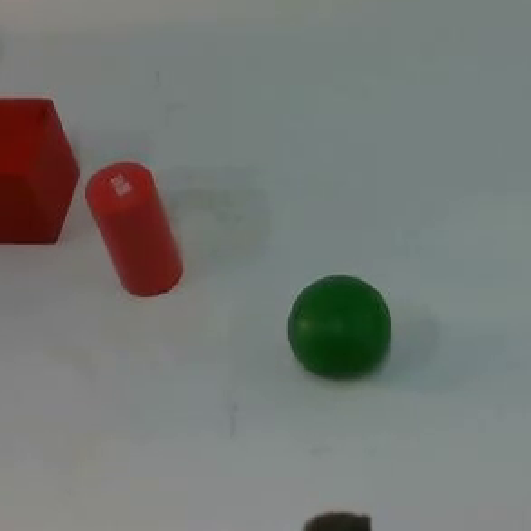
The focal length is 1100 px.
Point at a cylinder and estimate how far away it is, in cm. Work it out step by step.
Location: (124, 200)
Edge pixels: (104, 240), (166, 218)
Size in pixels = √((166 - 104)² + (240 - 218)²) = 66 px
Physical size ≈ 2.7 cm
Distance from the camera = focal length × physical size / size in pixels = 1100 × 2.7 / 66 = 45.0 cm
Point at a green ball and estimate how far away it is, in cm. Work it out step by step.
Location: (337, 321)
Edge pixels: (289, 327), (390, 327)
Size in pixels = 390 - 289 = 101 px
Physical size ≈ 4.2 cm
Distance from the camera = focal length × physical size / size in pixels = 1100 × 4.2 / 101 = 45.7 cm
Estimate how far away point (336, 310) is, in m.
0.448
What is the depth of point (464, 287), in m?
0.498
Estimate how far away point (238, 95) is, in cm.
58.9
